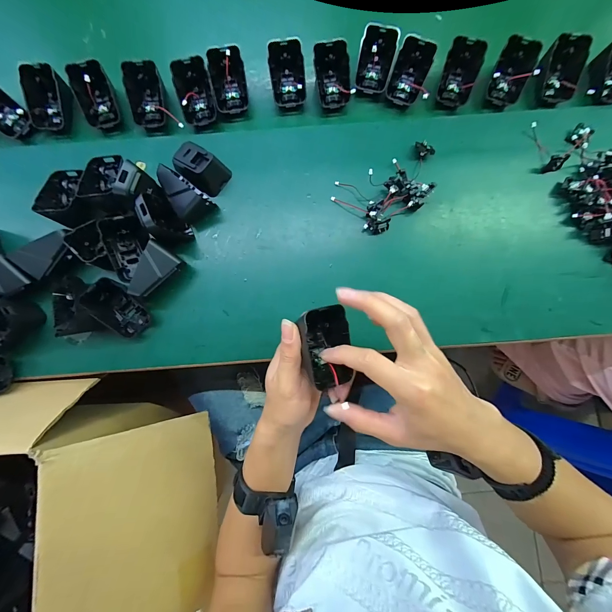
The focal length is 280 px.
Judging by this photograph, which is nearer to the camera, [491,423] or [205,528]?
[491,423]

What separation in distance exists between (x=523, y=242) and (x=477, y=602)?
1.217 feet

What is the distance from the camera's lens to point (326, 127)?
1.236ft

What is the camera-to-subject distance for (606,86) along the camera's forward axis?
38.1 centimetres

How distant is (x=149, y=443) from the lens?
13.66 inches

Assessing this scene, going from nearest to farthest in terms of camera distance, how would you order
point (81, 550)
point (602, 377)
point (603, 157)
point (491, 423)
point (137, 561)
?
1. point (491, 423)
2. point (81, 550)
3. point (137, 561)
4. point (603, 157)
5. point (602, 377)

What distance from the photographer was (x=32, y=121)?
359 mm

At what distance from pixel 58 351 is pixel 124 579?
26.6 centimetres

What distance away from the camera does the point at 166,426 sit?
0.366 meters

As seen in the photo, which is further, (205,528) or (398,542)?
(205,528)

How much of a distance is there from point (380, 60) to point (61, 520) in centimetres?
63.5

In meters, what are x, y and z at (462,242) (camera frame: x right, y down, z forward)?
(0.199, -0.081, 0.359)

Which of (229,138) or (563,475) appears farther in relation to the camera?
(229,138)

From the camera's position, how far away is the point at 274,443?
0.935 ft

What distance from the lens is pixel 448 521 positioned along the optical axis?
30.3 cm

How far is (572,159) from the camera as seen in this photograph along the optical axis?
0.371 metres

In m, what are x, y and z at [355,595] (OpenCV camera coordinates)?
(0.046, 0.268, 0.263)

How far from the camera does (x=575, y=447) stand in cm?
74.6

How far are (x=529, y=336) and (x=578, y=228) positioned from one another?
157mm

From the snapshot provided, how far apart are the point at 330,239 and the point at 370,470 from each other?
1.025ft

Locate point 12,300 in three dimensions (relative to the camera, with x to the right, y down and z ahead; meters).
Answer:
(-0.336, -0.006, 0.324)

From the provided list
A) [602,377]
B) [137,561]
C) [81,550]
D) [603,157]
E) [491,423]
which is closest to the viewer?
[491,423]

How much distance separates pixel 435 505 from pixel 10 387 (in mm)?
529
